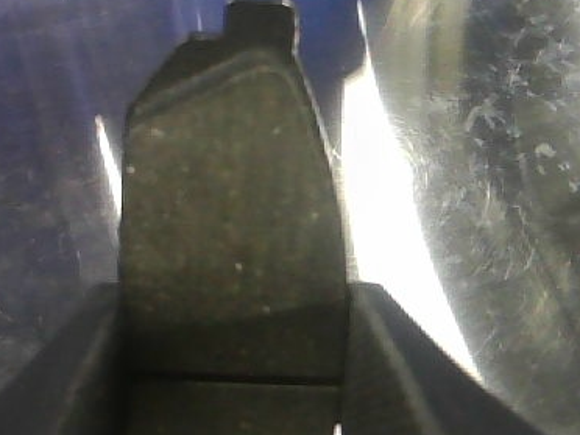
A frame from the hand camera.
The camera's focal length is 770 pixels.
Seen from the camera, point (125, 97) lies at a depth of 39.4 cm.
Point (103, 312) and point (434, 431) differ in depth, and the closer of them is point (434, 431).
In the real scene, point (463, 240) and point (50, 92) are separated by 22.0 cm, point to point.
The range from the camera to point (50, 92) is 38.4 cm.
The picture puts point (463, 240) at a depth of 38.5 cm.
